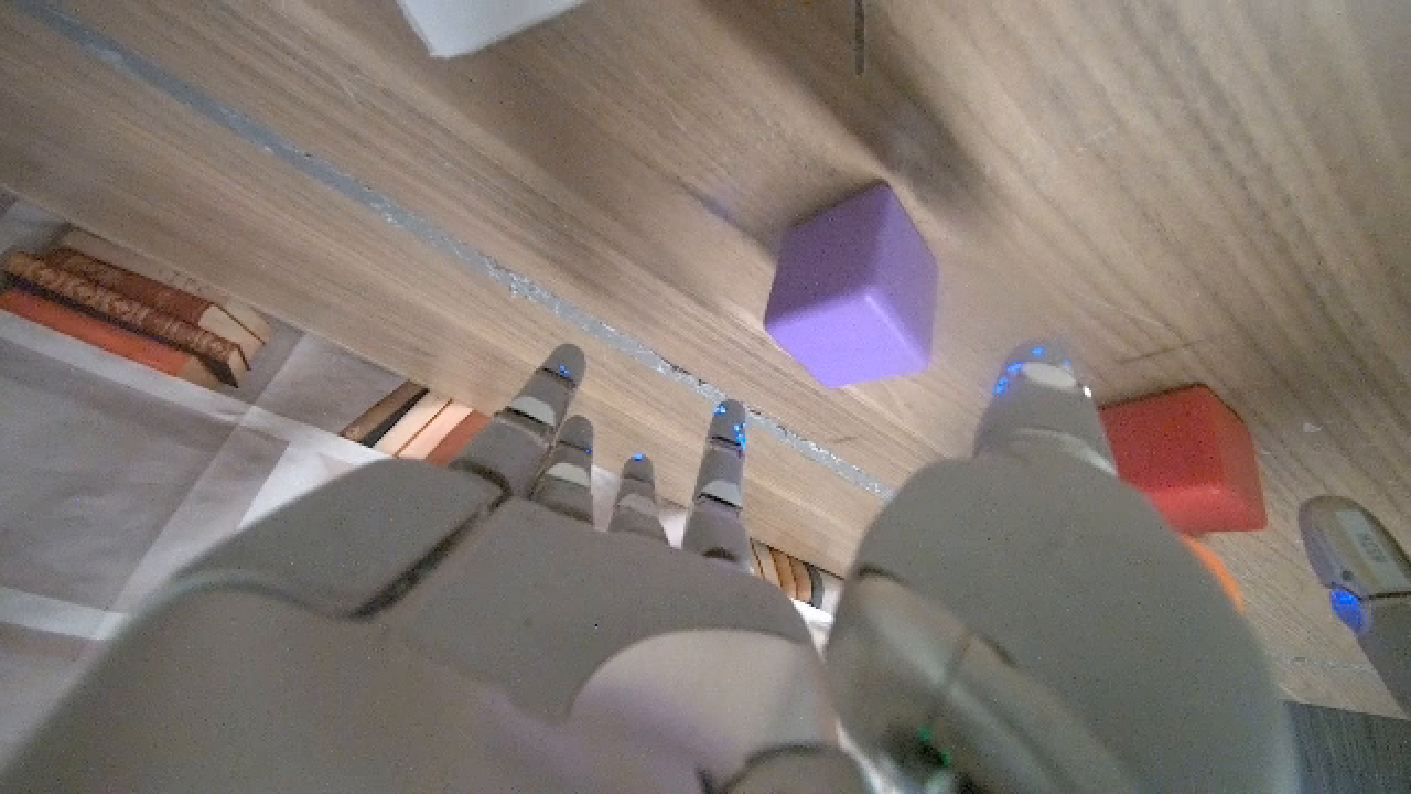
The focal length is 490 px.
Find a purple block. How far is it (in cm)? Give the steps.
Location: (849, 316)
Edge pixels: (811, 217), (890, 375)
Span in the image = √((890 − 811)² + (375 − 217)²) = 177 px
Actual span ≈ 5.5 cm
Distance = focal length × actual span / span in the image = 490 × 5.5 / 177 = 15.2 cm
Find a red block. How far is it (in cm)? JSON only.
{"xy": [1182, 444], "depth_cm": 18.4}
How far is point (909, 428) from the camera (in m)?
0.28
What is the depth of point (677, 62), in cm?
13.9
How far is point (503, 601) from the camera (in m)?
0.06
